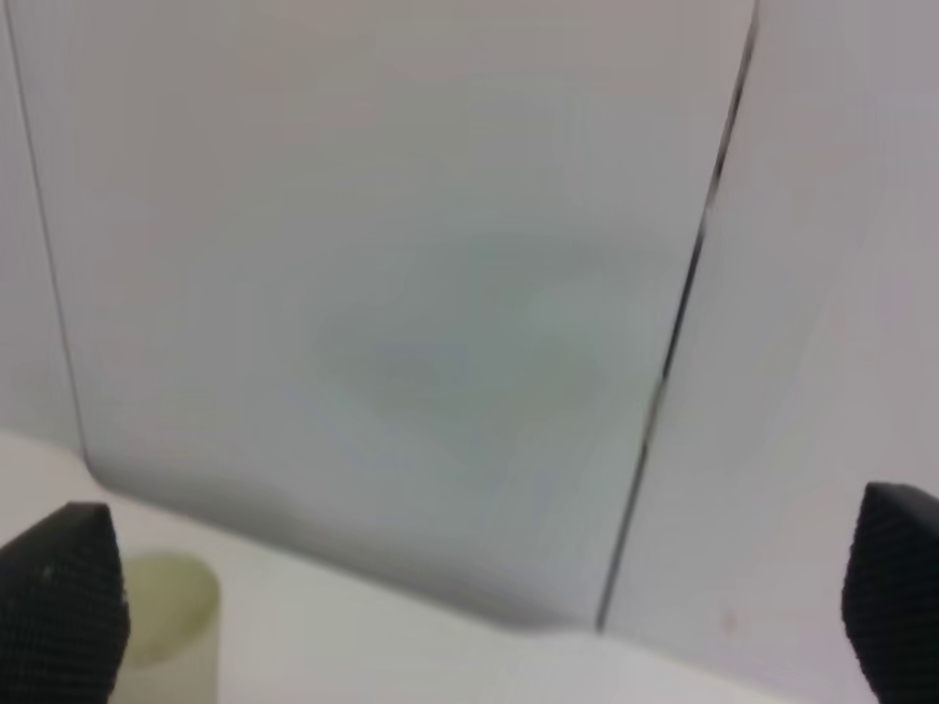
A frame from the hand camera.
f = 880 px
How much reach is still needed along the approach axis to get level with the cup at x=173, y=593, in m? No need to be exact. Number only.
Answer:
0.29
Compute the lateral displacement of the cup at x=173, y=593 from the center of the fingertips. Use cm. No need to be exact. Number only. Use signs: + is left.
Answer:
16
